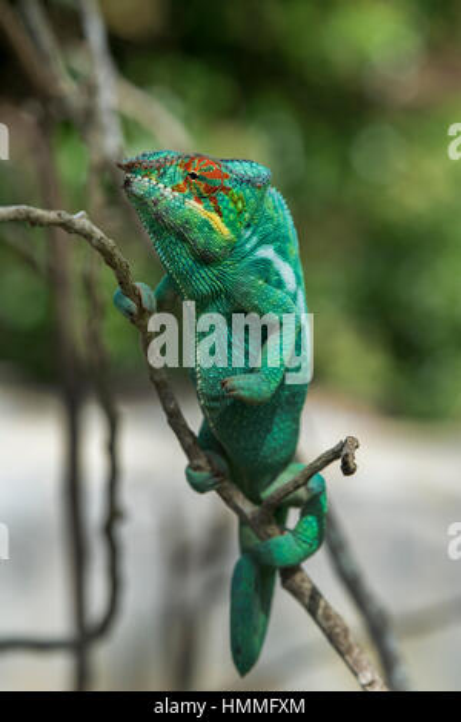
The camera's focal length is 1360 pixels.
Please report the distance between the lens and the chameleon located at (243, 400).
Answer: Approximately 24.1 in.
